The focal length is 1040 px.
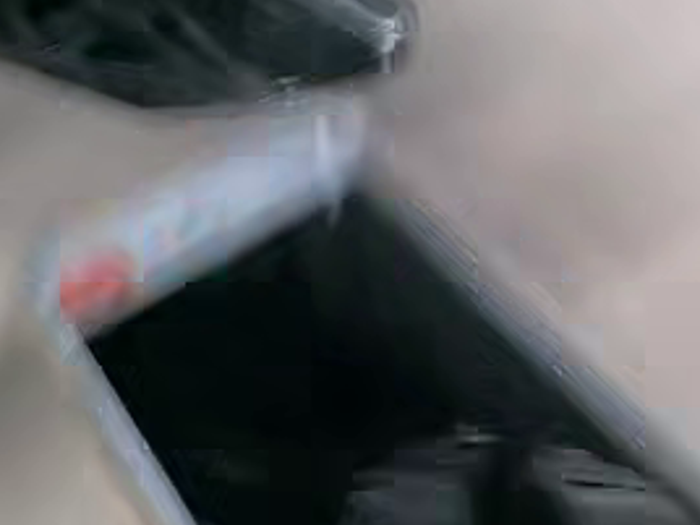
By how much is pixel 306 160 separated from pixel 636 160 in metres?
0.050

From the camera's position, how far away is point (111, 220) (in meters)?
0.159

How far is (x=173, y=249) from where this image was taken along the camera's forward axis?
155 millimetres

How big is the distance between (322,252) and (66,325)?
3.8 cm

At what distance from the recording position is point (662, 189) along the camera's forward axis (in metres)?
0.151

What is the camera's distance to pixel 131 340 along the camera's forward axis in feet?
0.476

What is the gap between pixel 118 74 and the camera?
120mm

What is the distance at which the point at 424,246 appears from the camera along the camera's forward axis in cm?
15.0

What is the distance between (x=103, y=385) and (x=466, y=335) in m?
0.050

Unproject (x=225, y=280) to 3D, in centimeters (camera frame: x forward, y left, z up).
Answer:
(15.0, 1.8, -0.3)

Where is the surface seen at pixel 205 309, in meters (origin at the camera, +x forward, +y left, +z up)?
(0.147, 0.020, -0.007)

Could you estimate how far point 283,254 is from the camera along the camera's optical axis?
15.1 centimetres

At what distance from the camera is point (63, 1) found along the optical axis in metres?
0.108

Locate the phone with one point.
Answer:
(244, 333)
